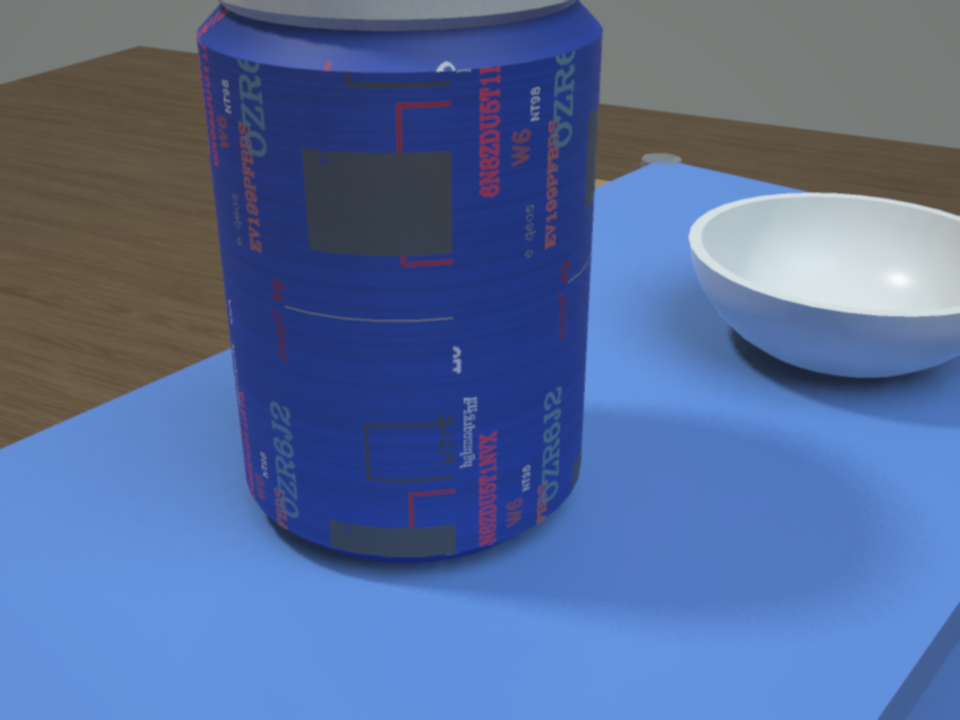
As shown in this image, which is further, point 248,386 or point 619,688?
point 248,386

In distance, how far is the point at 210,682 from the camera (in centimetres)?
18.5

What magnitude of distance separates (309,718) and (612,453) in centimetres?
9.6

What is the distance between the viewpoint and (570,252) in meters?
0.20

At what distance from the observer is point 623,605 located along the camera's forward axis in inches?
7.95

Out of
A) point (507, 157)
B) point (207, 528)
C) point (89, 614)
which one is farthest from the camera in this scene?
point (207, 528)

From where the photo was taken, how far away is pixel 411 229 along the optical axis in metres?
0.18

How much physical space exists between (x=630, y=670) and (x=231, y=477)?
96 mm

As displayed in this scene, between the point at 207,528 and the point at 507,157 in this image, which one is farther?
the point at 207,528

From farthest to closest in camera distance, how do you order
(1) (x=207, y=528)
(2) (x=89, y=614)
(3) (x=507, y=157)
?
1. (1) (x=207, y=528)
2. (2) (x=89, y=614)
3. (3) (x=507, y=157)

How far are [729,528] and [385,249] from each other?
0.09 meters

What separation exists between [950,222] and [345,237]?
19.2cm

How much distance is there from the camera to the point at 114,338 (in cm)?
297.9

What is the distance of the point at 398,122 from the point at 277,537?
91mm

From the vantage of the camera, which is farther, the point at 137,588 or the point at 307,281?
the point at 137,588

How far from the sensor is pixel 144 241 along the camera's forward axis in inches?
141.57

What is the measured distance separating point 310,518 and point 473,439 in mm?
35

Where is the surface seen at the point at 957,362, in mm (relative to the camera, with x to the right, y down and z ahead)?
(120, 1, 285)

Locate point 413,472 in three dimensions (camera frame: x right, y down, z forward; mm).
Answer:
(-12, 20, 196)

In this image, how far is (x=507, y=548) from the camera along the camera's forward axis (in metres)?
0.22

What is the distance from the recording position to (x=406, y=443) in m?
0.19

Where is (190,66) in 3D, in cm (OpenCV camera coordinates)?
(-146.8, -148.8, 573.9)

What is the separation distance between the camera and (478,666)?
0.19 meters
